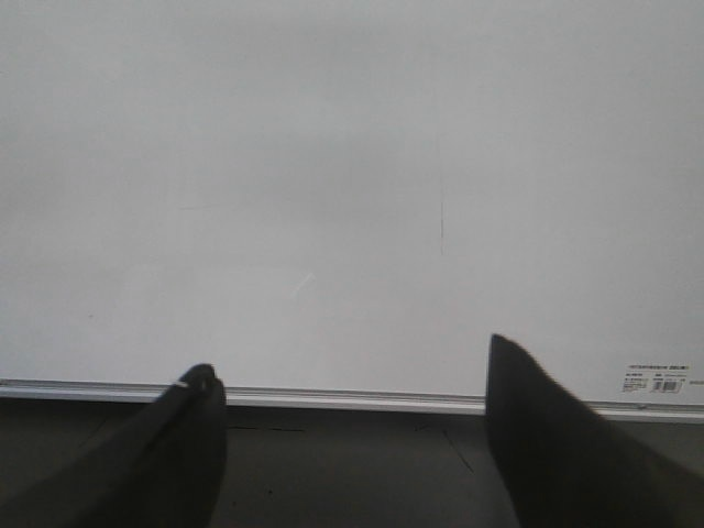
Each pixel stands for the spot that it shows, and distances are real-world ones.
- Say how far pixel 612,155 is from pixel 53,129. Reply in plain English.
- My estimate is 36.7 centimeters.
- Is pixel 53,144 less than 50 centimeters out from the lens? (yes/no)
- Yes
- Which is the closer of the two, pixel 482,74 or pixel 195,252? Reply in plain English.
- Pixel 482,74 is closer.
- Find the depth of pixel 701,218. Reply in plain English.
- 37.6 centimeters.
- Tell me how far into the scene pixel 514,200 sits, measured from the camera. Reply in plain English.
- 37.4 centimeters.
